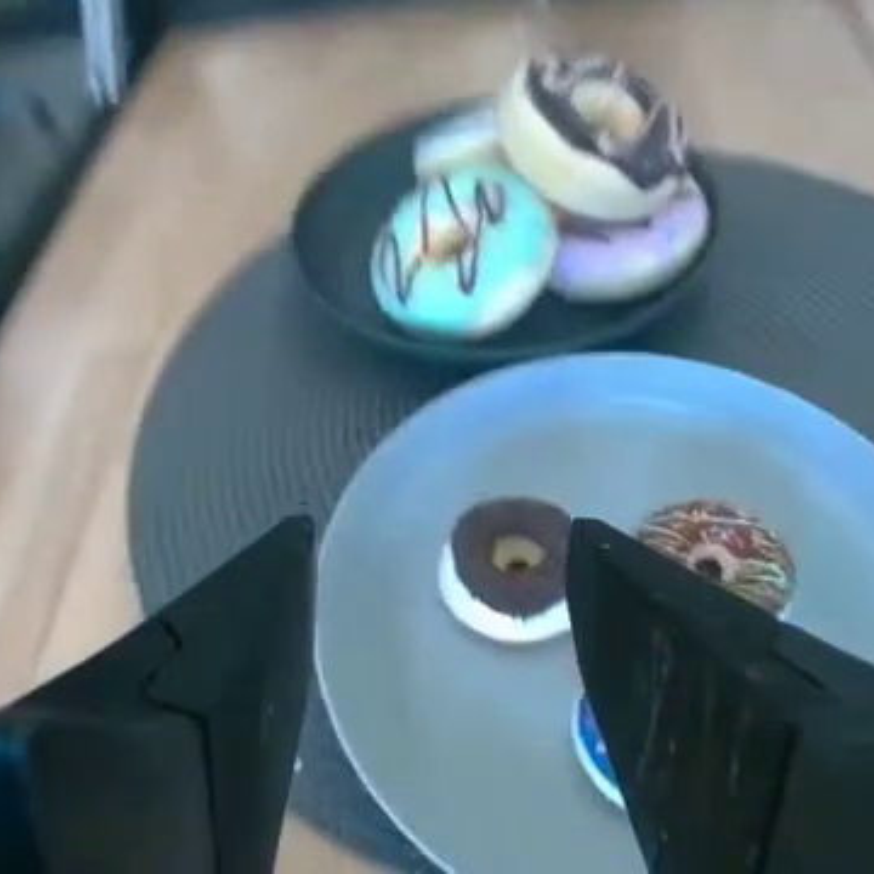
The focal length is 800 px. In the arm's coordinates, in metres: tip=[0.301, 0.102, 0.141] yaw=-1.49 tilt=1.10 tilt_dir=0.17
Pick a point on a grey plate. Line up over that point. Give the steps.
Grey plate: at (838, 610)
Going straight down, the gripper lands at: (493, 830)
Offset right in the image ≈ 0.109 m
Offset up in the image ≈ 0.061 m
Image right, in the arm's axes = (cos(yaw), sin(yaw)) = (cos(-1.49), sin(-1.49)) = (0.081, -0.997)
Image up, in the arm's axes = (-sin(yaw), cos(yaw)) = (0.997, 0.081)
Move = offset right × image right + offset up × image up = 0.109 × (0.081, -0.997) + 0.061 × (0.997, 0.081) = (0.070, -0.104) m
Target = tip + move = (0.301, 0.102) + (0.070, -0.104) = (0.371, -0.002) m
Length of the move = √(0.070² + (-0.104)²) = 0.125 m
Lined up already (within 0.02 m)? 0.125 ≥ 0.02, so no
